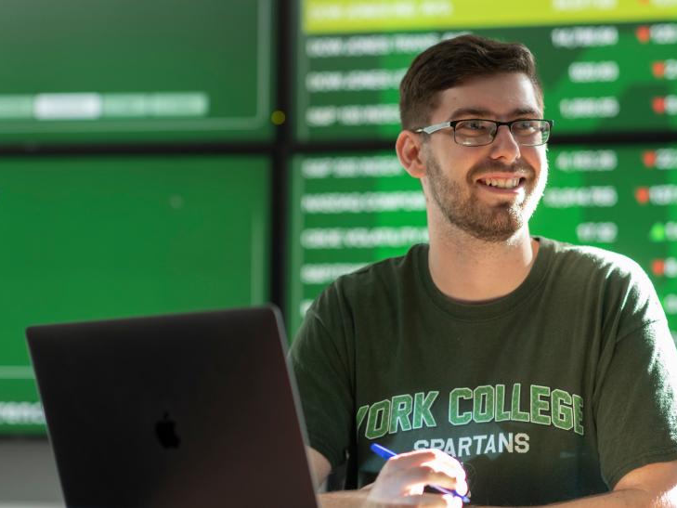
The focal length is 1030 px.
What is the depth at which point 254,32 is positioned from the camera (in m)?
2.61

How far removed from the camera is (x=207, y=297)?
8.33 ft

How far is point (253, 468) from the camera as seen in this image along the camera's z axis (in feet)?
3.41

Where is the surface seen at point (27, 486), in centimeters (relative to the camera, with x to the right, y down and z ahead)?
(-79, 59, 260)

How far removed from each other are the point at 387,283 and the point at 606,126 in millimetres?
1060

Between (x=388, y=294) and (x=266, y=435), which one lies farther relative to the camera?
(x=388, y=294)

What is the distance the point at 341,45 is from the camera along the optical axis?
2.58m

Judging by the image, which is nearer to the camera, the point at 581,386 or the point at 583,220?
the point at 581,386

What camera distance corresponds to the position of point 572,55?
2505 mm

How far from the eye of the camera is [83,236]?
258cm

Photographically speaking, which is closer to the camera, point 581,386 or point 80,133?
point 581,386

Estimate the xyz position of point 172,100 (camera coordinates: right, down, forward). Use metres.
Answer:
(-0.42, -0.39, 2.61)

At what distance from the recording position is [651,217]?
2.44 metres

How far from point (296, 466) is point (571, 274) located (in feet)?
2.26

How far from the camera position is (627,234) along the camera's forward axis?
2445 millimetres

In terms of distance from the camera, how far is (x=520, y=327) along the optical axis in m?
1.53

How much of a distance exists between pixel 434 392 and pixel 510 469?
0.51ft

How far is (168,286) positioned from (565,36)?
1.15 metres

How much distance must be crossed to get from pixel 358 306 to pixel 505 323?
24cm

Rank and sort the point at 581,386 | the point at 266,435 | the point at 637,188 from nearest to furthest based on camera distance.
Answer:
the point at 266,435
the point at 581,386
the point at 637,188

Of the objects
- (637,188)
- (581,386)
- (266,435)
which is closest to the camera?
(266,435)

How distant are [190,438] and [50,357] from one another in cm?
21

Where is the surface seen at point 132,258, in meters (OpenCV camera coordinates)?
(-0.52, 0.01, 2.57)
